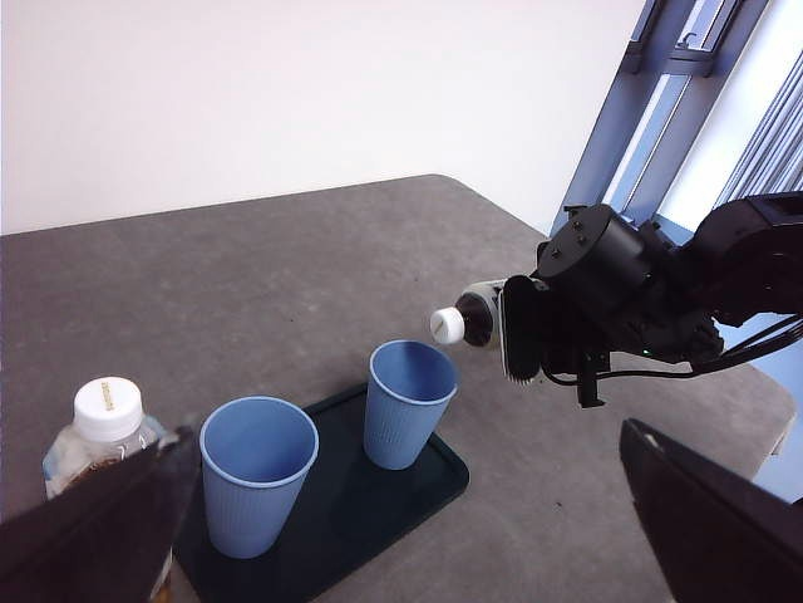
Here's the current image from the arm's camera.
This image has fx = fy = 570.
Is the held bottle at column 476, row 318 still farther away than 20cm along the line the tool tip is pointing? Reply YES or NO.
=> YES
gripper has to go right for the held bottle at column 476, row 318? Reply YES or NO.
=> YES
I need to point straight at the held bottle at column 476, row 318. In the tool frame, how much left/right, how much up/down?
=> right by 5.4cm / down by 11.0cm
